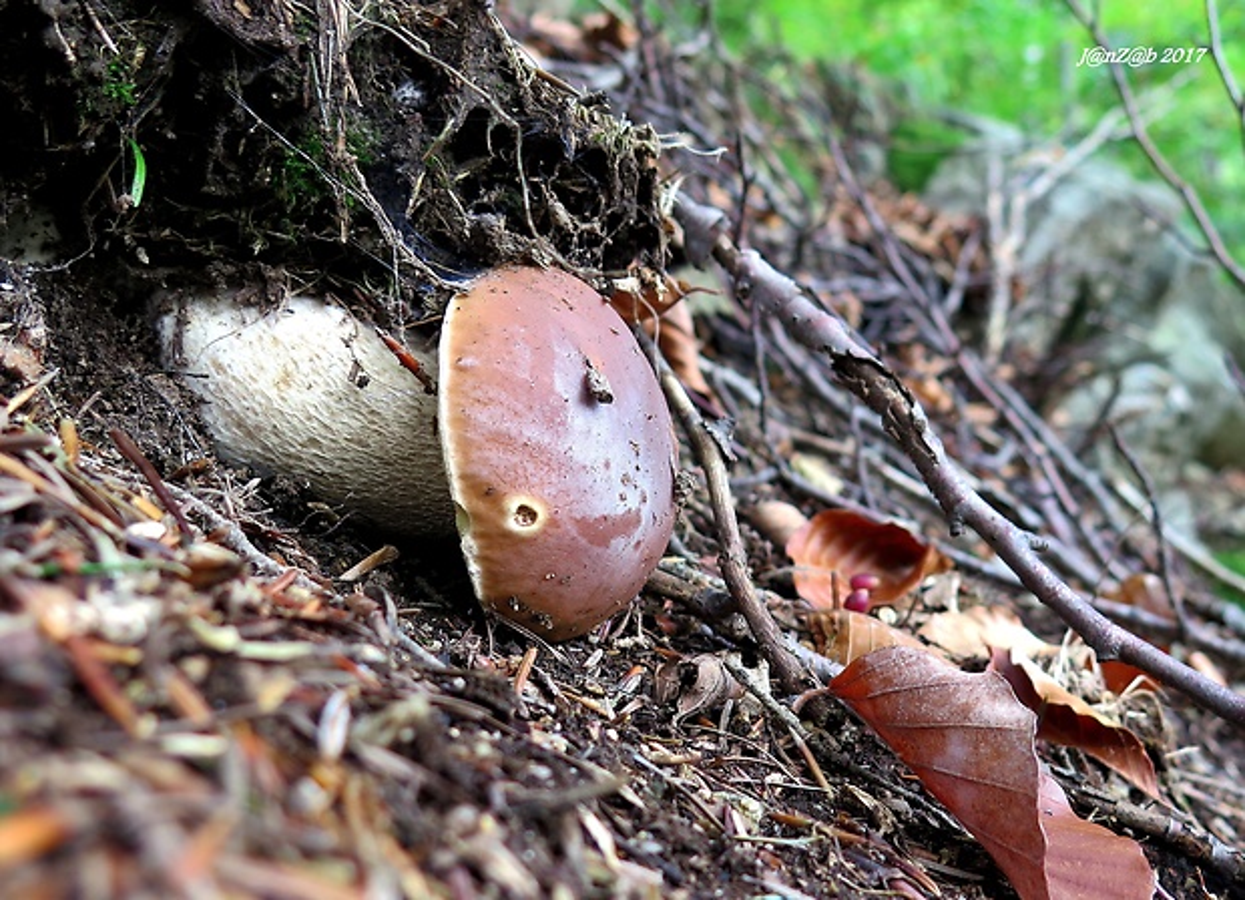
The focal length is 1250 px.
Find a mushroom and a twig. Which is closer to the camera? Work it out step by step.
Mushroom: pixel (470, 444), depth ≈ 23.0 cm
Twig: pixel (729, 529), depth ≈ 28.1 cm
Depths: 23.0 < 28.1
Closer: mushroom
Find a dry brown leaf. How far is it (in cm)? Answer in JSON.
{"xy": [858, 557], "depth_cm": 34.4}
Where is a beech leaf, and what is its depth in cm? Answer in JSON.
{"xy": [1075, 720], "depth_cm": 29.1}
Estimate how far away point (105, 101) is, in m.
0.24
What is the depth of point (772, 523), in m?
0.35
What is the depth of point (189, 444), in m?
0.26
